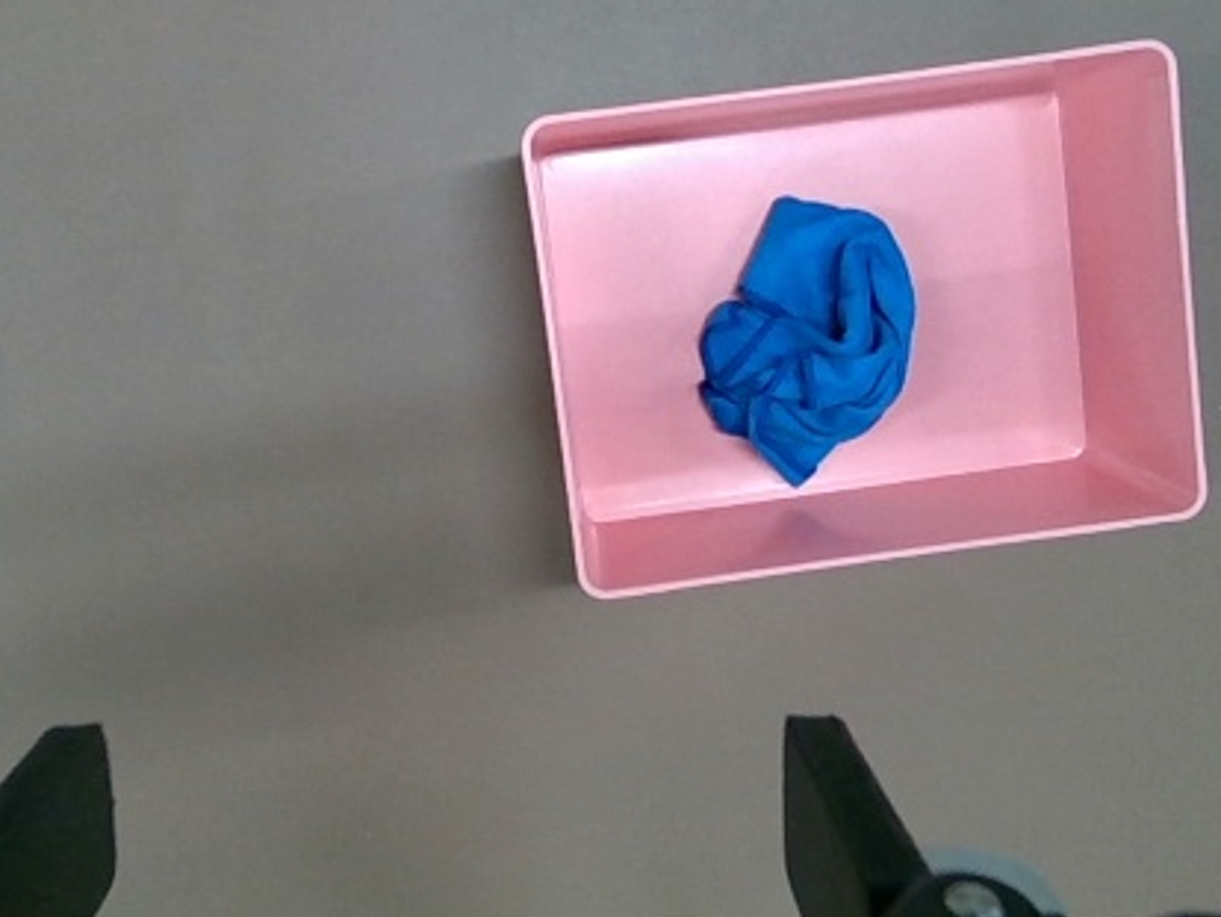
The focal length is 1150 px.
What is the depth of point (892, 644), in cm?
68.3
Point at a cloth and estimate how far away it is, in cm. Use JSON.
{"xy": [806, 352], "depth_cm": 61.8}
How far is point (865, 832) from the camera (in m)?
0.119
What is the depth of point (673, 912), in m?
0.698
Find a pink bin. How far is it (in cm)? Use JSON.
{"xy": [1024, 175], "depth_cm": 65.3}
